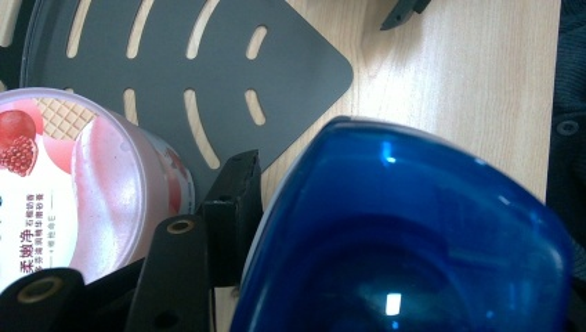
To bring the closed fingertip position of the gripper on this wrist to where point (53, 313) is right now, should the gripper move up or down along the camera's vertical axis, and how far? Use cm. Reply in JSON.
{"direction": "down", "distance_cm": 1.7}

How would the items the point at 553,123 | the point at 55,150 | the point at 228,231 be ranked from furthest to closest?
the point at 553,123
the point at 55,150
the point at 228,231

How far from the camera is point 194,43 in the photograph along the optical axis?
20.3 centimetres

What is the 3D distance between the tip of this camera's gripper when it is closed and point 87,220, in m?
0.094

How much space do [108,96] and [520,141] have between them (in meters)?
0.277

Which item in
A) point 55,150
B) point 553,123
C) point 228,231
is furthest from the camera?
point 553,123

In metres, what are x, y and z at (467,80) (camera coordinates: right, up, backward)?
(0.120, 0.059, -0.204)

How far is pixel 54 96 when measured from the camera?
4.97 inches

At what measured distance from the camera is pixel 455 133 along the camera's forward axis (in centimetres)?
20.0

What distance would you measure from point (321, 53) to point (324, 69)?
12 millimetres

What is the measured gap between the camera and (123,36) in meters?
0.203

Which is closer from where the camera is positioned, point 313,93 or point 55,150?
point 55,150

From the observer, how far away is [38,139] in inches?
4.88

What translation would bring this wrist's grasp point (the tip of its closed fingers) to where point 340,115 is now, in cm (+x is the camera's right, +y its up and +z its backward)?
(2.2, 4.1, -8.7)

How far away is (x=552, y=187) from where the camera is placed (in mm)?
228

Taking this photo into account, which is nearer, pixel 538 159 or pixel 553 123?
pixel 538 159

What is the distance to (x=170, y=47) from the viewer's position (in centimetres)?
20.2

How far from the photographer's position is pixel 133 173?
0.123 metres

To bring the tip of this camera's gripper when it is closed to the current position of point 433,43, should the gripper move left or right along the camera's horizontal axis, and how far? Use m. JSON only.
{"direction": "right", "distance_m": 0.087}

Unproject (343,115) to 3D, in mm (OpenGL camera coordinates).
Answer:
(33, 34, -200)

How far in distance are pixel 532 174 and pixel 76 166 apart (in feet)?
0.855

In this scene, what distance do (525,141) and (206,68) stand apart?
221 mm

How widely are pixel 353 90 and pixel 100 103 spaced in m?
0.168

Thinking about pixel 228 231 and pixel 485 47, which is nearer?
pixel 228 231

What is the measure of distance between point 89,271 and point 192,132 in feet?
0.336

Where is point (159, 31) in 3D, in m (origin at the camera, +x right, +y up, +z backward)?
(-0.091, 0.092, -0.204)

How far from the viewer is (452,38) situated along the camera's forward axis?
0.680 ft
